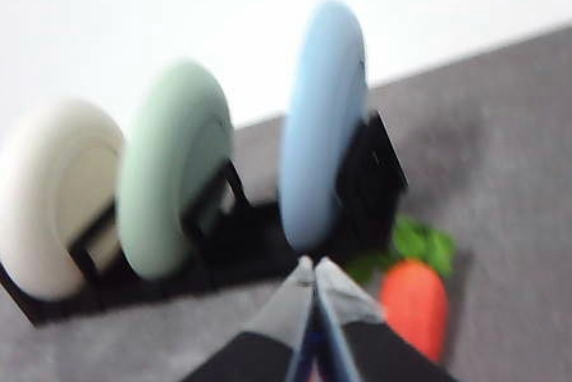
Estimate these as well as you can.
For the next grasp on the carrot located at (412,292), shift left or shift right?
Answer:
right
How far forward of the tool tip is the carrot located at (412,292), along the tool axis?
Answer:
187 mm
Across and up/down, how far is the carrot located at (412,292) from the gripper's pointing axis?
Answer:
60 mm to the right, then 128 mm down
